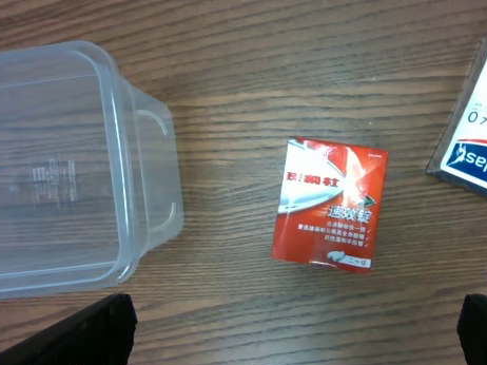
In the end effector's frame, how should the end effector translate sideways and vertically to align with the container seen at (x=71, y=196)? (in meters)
0.190 m left and 0.055 m down
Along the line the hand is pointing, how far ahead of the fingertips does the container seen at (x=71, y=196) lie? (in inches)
7.4 in
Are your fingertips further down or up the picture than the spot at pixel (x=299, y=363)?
Up
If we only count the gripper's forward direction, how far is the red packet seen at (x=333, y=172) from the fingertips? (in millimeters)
148 mm
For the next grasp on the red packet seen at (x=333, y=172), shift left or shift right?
Right
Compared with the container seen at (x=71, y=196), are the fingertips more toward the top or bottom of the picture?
Bottom
